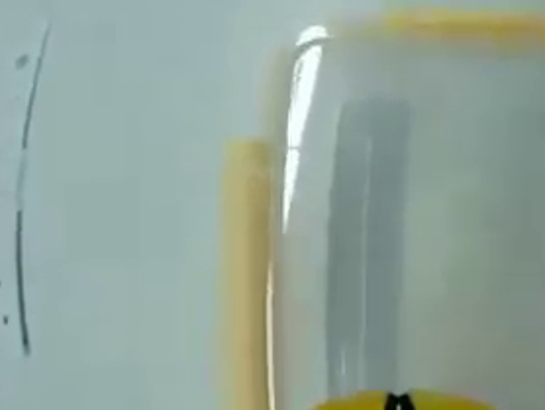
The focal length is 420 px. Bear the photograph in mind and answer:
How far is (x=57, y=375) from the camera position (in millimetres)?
294

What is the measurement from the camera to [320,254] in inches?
8.04

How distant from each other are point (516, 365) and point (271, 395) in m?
0.131

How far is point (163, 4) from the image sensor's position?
254mm

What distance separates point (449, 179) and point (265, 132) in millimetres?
98

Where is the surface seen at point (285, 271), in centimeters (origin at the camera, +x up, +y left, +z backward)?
(-3.4, -0.6, -21.1)

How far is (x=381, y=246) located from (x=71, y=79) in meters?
0.262

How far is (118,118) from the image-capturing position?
26.2 cm

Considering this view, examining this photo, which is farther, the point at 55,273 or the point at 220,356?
the point at 55,273

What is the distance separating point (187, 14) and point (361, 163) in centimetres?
15.2

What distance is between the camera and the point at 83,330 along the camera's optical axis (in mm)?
275

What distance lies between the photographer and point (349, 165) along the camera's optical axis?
0.199 metres

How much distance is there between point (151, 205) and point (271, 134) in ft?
0.288

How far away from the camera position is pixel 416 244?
18.5 cm

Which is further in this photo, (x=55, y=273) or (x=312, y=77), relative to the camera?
(x=55, y=273)

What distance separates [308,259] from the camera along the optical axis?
0.206 m

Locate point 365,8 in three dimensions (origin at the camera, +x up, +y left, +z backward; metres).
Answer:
(0.104, -0.044, -0.199)

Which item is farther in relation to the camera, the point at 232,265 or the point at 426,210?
the point at 232,265

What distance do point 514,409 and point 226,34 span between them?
26.0 cm

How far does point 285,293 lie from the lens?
0.693 ft

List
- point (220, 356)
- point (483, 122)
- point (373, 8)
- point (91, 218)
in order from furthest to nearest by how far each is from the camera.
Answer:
point (91, 218) > point (220, 356) > point (373, 8) > point (483, 122)

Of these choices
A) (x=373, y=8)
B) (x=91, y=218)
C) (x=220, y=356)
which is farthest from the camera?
(x=91, y=218)

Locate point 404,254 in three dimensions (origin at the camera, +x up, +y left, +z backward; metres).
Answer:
(-0.023, -0.062, -0.188)
